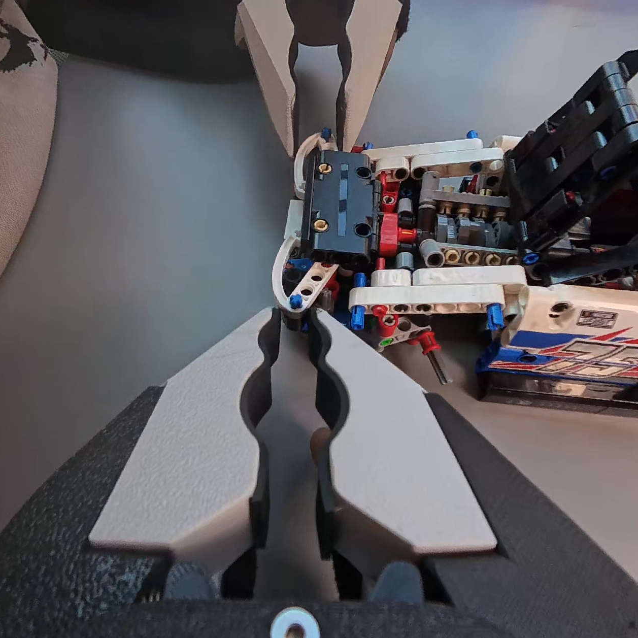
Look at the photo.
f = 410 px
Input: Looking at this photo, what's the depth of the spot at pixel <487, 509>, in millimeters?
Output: From the viewpoint of this photo, the spot at pixel <487, 509> is 68 millimeters away.
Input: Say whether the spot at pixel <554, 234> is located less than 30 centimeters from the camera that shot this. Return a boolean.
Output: true
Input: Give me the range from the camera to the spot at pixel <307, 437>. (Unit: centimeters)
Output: Relative to the camera, the spot at pixel <307, 437> sits at a depth of 16.1 centimeters.
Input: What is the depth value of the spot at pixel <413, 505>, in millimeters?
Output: From the lens, the spot at pixel <413, 505> is about 68 millimeters away.
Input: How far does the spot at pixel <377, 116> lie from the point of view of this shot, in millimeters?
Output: The spot at pixel <377, 116> appears at a camera distance of 273 millimeters.
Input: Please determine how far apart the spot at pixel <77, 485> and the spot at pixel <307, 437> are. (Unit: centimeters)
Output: The spot at pixel <307, 437> lies at a distance from the spot at pixel <77, 485> of about 10.2 centimeters.
